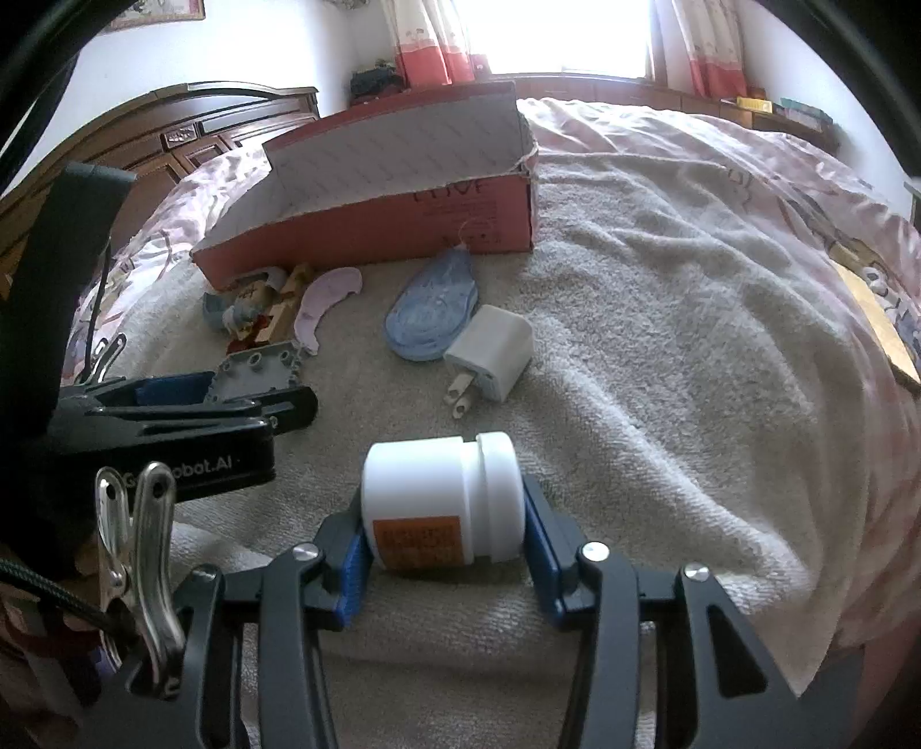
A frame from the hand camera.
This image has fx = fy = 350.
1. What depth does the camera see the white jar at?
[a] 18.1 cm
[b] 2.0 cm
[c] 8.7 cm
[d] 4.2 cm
c
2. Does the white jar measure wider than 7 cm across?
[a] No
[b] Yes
a
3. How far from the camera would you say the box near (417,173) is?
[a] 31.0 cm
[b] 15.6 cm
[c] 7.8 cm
a
